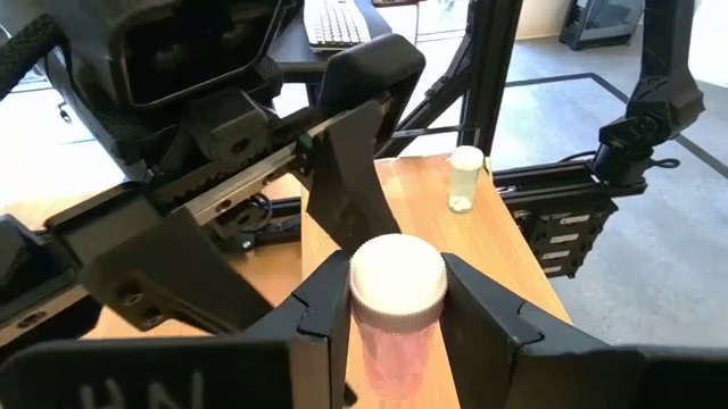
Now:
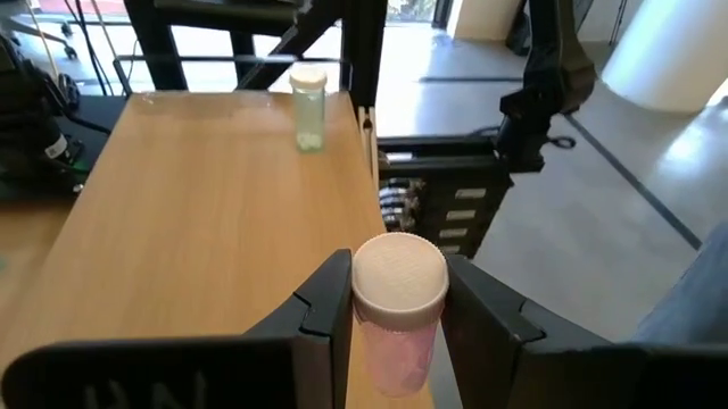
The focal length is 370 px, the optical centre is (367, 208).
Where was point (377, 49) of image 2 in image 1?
[496, 110]
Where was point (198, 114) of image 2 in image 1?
hidden
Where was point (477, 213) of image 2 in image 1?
[580, 236]
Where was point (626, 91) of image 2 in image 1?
[705, 73]
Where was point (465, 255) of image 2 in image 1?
[566, 274]
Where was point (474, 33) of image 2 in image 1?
[526, 33]
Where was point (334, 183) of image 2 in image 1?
[491, 240]
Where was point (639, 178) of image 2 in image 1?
out of view
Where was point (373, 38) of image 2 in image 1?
[494, 102]
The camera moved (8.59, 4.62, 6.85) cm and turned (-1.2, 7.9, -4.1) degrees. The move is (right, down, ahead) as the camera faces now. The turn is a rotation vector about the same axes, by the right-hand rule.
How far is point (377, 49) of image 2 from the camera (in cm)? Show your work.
In image 1: (496, 110)
Lens distortion: small
Without the rotation = (496, 110) rotated by (1.2, -7.9, 4.1) degrees = (448, 113)
Disparity in x = 448 - 377 = 71 px
Pixels from centre = 448 - 367 = 81 px
Depth = (focal length * move right - pixels from centre * move ahead) / disparity = (370 * 8.59 - 81 * 6.85) / 71 = (3178.3 - 554.85) / 71 = 2623.45 / 71 = 36.9 cm
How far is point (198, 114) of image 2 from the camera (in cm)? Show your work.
In image 1: hidden, so can't triangulate
Depth ≈ 31.8 cm
